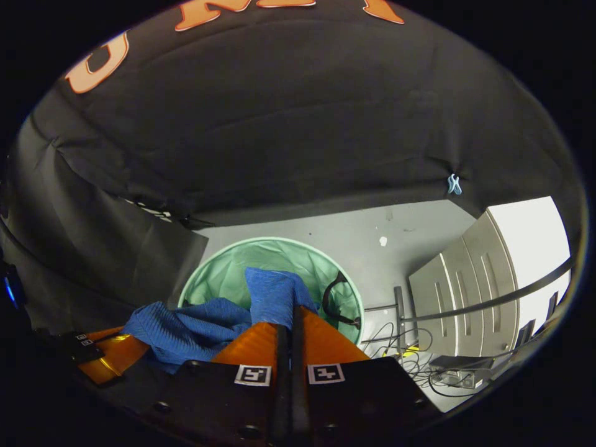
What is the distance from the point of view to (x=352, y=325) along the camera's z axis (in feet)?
1.042

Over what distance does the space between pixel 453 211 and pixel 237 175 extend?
3.910 feet

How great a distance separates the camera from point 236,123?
1.752 feet

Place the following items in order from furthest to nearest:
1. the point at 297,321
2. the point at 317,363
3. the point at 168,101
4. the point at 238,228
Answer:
1. the point at 238,228
2. the point at 168,101
3. the point at 297,321
4. the point at 317,363

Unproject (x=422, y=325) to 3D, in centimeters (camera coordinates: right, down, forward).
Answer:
(46.9, 41.7, 53.5)

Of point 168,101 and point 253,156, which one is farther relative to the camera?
point 253,156

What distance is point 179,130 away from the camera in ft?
1.643

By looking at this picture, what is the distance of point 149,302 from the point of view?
69.0 centimetres

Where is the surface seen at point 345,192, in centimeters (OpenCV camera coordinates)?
(22.9, -16.7, 92.5)

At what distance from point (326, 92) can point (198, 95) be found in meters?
0.379

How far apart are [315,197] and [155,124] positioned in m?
0.766

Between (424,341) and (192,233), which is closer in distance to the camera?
(424,341)

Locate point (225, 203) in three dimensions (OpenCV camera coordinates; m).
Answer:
(-0.345, -0.110, 0.892)

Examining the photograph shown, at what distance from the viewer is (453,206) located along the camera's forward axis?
3.079 ft

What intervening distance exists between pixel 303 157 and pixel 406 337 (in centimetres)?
90.0

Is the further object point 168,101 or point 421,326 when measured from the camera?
point 421,326

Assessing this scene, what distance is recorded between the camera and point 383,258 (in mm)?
828

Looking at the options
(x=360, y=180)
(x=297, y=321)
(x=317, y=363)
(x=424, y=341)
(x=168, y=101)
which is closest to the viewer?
(x=317, y=363)

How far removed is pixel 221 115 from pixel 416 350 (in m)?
1.160

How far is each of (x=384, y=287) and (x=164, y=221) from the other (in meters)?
1.074

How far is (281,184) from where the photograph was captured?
831mm

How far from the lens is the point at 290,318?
4.73 inches

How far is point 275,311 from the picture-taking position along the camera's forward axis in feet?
0.406
